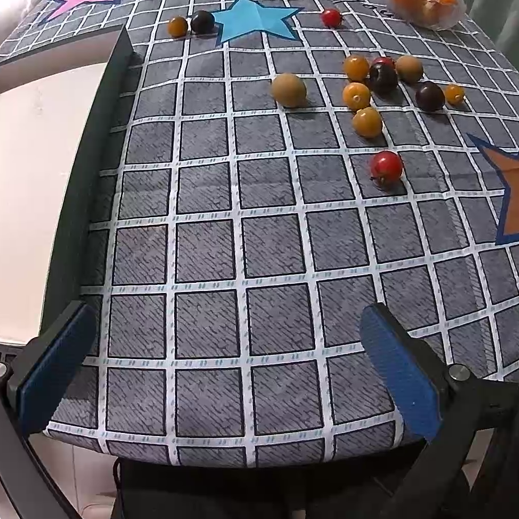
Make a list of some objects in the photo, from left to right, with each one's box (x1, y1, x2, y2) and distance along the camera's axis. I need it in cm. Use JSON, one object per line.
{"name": "brown round fruit", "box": [167, 16, 189, 38], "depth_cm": 28.4}
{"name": "brown round fruit", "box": [271, 73, 307, 108], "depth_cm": 21.7}
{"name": "red cherry tomato", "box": [321, 8, 342, 29], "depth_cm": 27.9}
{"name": "brown round fruit", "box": [343, 82, 371, 112], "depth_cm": 21.3}
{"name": "brown round fruit", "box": [344, 55, 369, 82], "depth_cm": 23.2}
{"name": "brown round fruit", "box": [352, 107, 383, 139], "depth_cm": 20.2}
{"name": "red cherry tomato", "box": [370, 151, 403, 187], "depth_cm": 18.2}
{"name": "brown round fruit", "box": [396, 55, 423, 85], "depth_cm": 22.8}

